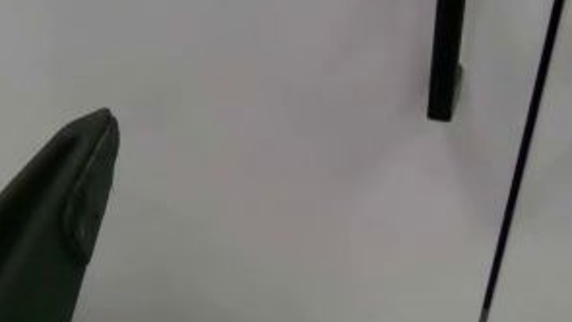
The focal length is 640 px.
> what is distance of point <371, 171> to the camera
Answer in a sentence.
I'd say 297 mm.
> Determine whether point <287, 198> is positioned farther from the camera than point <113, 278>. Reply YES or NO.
NO
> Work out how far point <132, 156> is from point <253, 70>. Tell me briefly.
Approximately 110 mm.
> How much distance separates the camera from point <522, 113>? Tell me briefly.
About 246 mm.
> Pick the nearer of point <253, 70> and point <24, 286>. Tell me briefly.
point <24, 286>
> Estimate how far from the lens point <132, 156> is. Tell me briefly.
Estimated at 361 mm.
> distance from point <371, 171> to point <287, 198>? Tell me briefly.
Around 55 mm, point to point.
